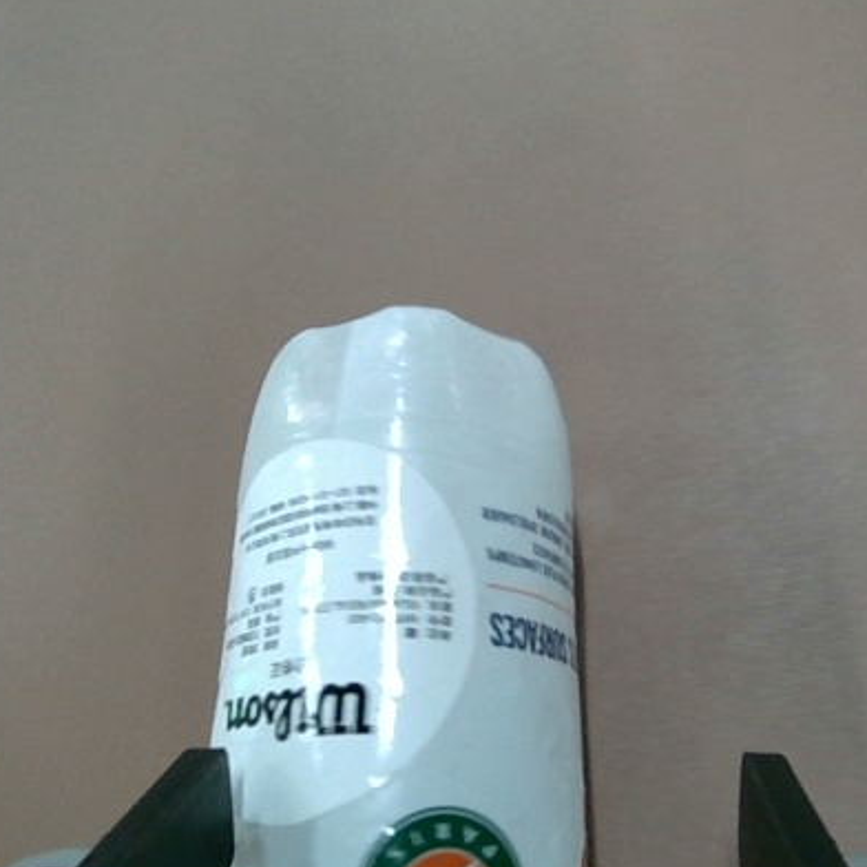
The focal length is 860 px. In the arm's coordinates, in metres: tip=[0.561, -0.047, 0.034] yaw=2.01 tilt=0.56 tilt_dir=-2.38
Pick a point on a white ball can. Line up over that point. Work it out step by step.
White ball can: at (394, 728)
Where the gripper would land: (488, 802)
Error right in the picture ≈ -0.010 m
Error up in the picture ≈ 0.010 m
Picture right, in the arm's axes = (cos(yaw), sin(yaw)) = (cos(2.01), sin(2.01)) = (-0.425, 0.905)
Picture up, in the arm's axes = (-sin(yaw), cos(yaw)) = (-0.905, -0.425)
Move = error right × picture right + error up × picture up = -0.010 × (-0.425, 0.905) + 0.010 × (-0.905, -0.425) = (-0.005, -0.013) m
Goal = tip + move = (0.561, -0.047) + (-0.005, -0.013) = (0.556, -0.060) m
Length of the move = √((-0.005)² + (-0.013)²) = 0.014 m
Lined up to begin with (within 0.02 m)? 0.014 < 0.02, so yes
